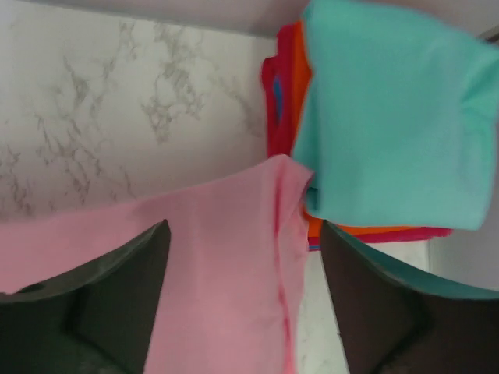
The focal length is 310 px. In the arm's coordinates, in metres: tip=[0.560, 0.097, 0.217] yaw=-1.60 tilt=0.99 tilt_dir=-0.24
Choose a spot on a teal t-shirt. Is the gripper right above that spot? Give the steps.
Teal t-shirt: pixel (391, 117)
Spot straight below the gripper: (193, 223)
Offset right in the image ≈ 0.149 m
Offset up in the image ≈ 0.089 m
Image right, in the arm's axes = (cos(yaw), sin(yaw)) = (cos(-1.60), sin(-1.60)) = (-0.029, -1.000)
Image up, in the arm's axes = (-sin(yaw), cos(yaw)) = (1.000, -0.029)
Move = offset right × image right + offset up × image up = 0.149 × (-0.029, -1.000) + 0.089 × (1.000, -0.029) = (0.085, -0.152) m
Goal = tip + move = (0.560, 0.097) + (0.085, -0.152) = (0.645, -0.055) m
Length of the move = √(0.085² + (-0.152)²) = 0.174 m
Lined up (within 0.02 m)? 0.174 ≥ 0.02, so no
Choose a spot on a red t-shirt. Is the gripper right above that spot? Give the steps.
Red t-shirt: pixel (282, 75)
Spot straight below the gripper: (193, 223)
Offset right in the image ≈ 0.082 m
Offset up in the image ≈ 0.149 m
Image right, in the arm's axes = (cos(yaw), sin(yaw)) = (cos(-1.60), sin(-1.60)) = (-0.029, -1.000)
Image up, in the arm's axes = (-sin(yaw), cos(yaw)) = (1.000, -0.029)
Move = offset right × image right + offset up × image up = 0.082 × (-0.029, -1.000) + 0.149 × (1.000, -0.029) = (0.147, -0.086) m
Goal = tip + move = (0.560, 0.097) + (0.147, -0.086) = (0.707, 0.011) m
Length of the move = √(0.147² + (-0.086)²) = 0.170 m
Lined up (within 0.02 m)? 0.170 ≥ 0.02, so no
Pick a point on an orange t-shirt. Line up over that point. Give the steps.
Orange t-shirt: pixel (301, 86)
Spot straight below the gripper: (193, 223)
Offset right in the image ≈ 0.088 m
Offset up in the image ≈ 0.129 m
Image right, in the arm's axes = (cos(yaw), sin(yaw)) = (cos(-1.60), sin(-1.60)) = (-0.029, -1.000)
Image up, in the arm's axes = (-sin(yaw), cos(yaw)) = (1.000, -0.029)
Move = offset right × image right + offset up × image up = 0.088 × (-0.029, -1.000) + 0.129 × (1.000, -0.029) = (0.126, -0.092) m
Goal = tip + move = (0.560, 0.097) + (0.126, -0.092) = (0.686, 0.005) m
Length of the move = √(0.126² + (-0.092)²) = 0.156 m
Already lined up (within 0.02 m)? 0.156 ≥ 0.02, so no
